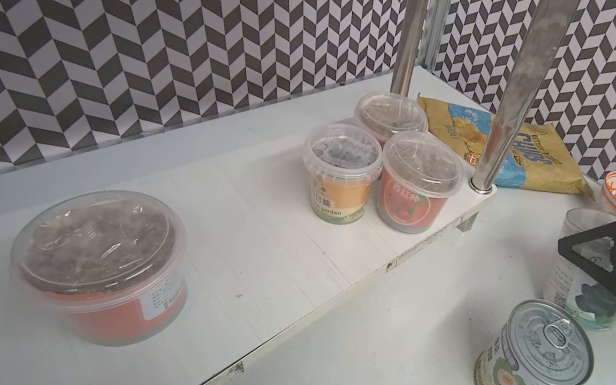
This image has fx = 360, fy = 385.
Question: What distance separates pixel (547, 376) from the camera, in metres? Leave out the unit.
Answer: 0.228

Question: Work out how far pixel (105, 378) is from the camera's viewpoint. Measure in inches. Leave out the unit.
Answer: 10.2

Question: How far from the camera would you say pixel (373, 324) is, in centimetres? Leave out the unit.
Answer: 34.6

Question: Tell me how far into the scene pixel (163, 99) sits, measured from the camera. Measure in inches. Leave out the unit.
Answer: 21.4

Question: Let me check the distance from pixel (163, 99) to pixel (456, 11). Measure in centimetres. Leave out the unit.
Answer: 59.2

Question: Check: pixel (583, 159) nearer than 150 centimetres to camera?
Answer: Yep.

